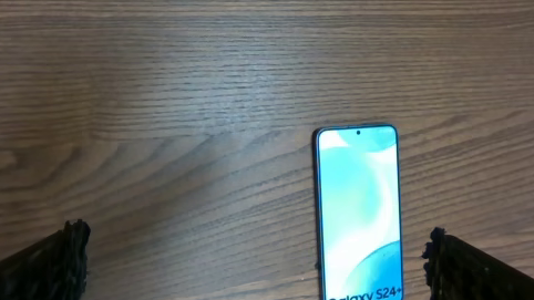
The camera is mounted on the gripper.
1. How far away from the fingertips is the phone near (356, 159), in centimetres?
roughly 21.7cm
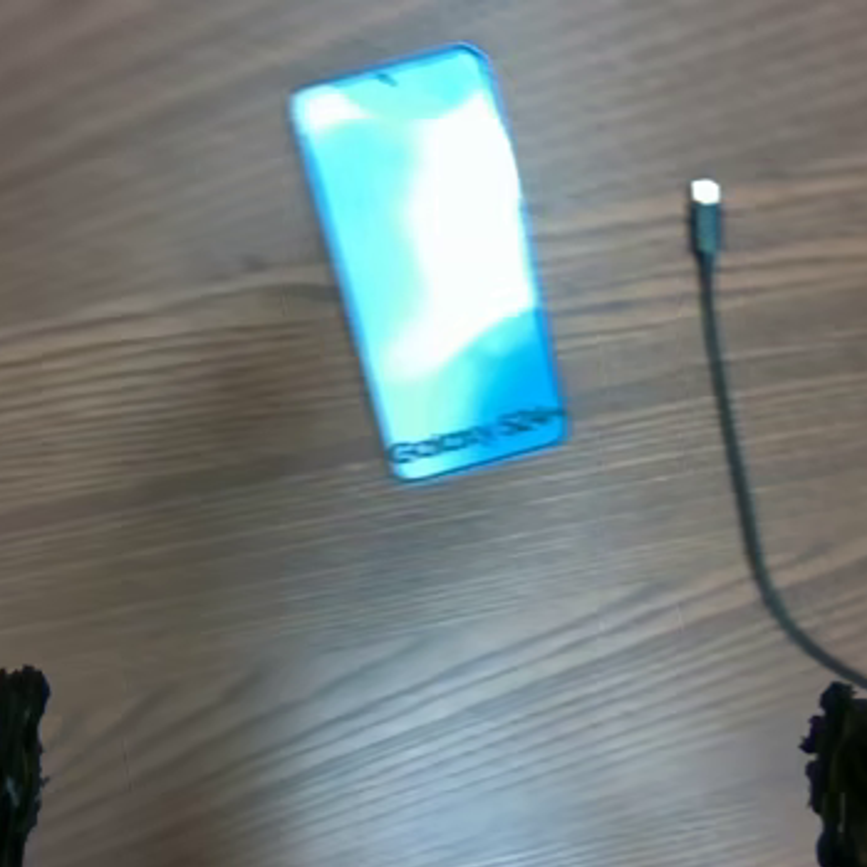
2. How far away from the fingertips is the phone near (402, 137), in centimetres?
roughly 25.6cm
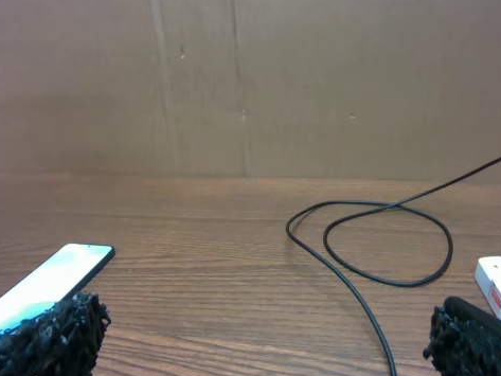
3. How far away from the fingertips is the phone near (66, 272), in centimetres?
roughly 39.9cm
